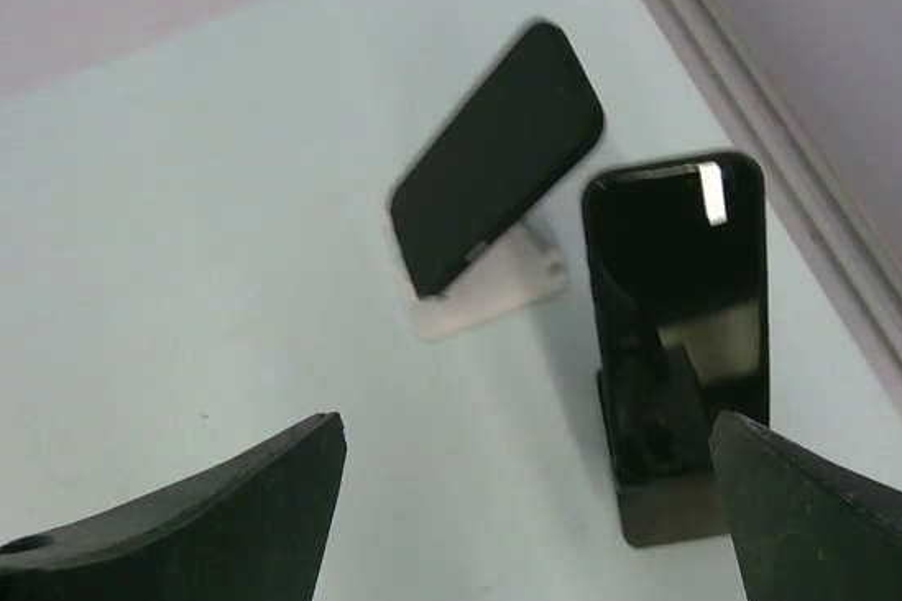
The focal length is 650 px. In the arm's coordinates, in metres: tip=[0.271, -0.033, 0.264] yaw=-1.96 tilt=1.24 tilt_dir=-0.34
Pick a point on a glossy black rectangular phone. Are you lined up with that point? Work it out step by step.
Glossy black rectangular phone: at (529, 120)
Where the gripper would land if it went straight down: (589, 524)
Gap right in the picture ≈ -0.014 m
Gap up in the picture ≈ 0.171 m
Picture right, in the arm's axes = (cos(yaw), sin(yaw)) = (cos(-1.96), sin(-1.96)) = (-0.379, -0.925)
Picture up, in the arm's axes = (-sin(yaw), cos(yaw)) = (0.925, -0.379)
Move = gap right × picture right + gap up × picture up = -0.014 × (-0.379, -0.925) + 0.171 × (0.925, -0.379) = (0.163, -0.052) m
New position = tip + move = (0.271, -0.033) + (0.163, -0.052) = (0.434, -0.085) m
Length of the move = √(0.163² + (-0.052)²) = 0.171 m
Lined up (within 0.02 m)? 0.171 ≥ 0.02, so no
